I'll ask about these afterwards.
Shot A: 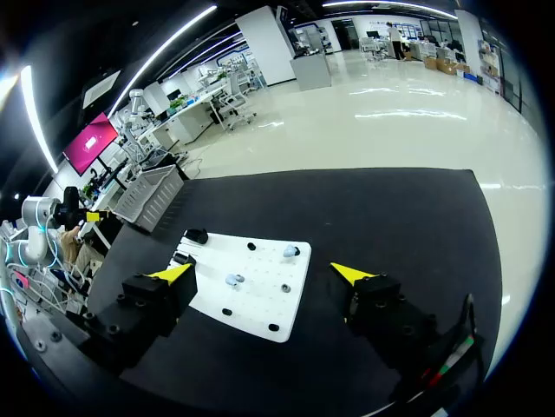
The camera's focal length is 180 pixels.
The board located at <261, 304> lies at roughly 24 cm from the camera.
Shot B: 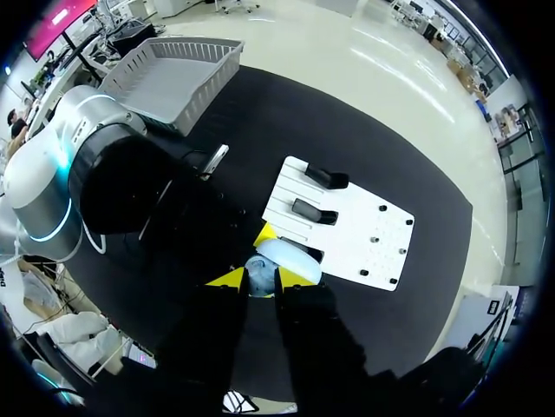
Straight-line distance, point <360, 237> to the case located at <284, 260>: 23 cm.
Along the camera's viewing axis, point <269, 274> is 12 cm out.
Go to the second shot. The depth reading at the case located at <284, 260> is 11 cm.
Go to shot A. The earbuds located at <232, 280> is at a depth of 25 cm.
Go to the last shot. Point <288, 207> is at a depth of 28 cm.
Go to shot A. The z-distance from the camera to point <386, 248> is 23 cm.
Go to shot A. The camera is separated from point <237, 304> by 25 cm.
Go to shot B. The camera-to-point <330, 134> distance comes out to 32 cm.
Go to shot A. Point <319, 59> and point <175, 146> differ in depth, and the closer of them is point <319, 59>.
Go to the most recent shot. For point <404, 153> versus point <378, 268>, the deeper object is point <404, 153>.
